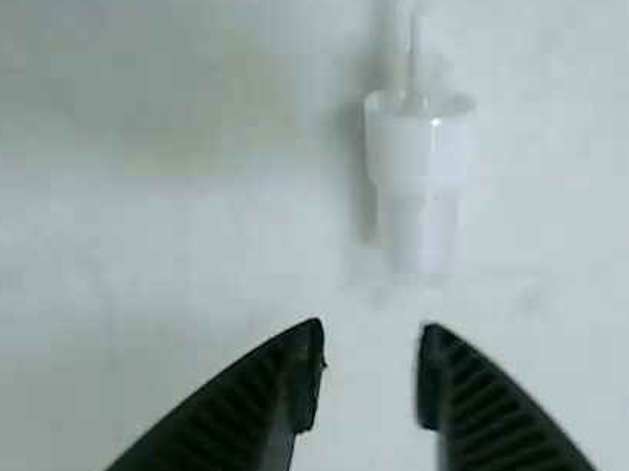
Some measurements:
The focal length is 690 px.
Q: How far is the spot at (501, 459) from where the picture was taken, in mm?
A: 95 mm
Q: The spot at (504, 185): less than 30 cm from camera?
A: yes
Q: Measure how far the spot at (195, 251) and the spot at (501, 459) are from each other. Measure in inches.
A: 3.7 in
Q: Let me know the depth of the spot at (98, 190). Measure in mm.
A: 159 mm
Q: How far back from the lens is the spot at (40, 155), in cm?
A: 15.4 cm
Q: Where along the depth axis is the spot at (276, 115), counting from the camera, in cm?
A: 15.5 cm
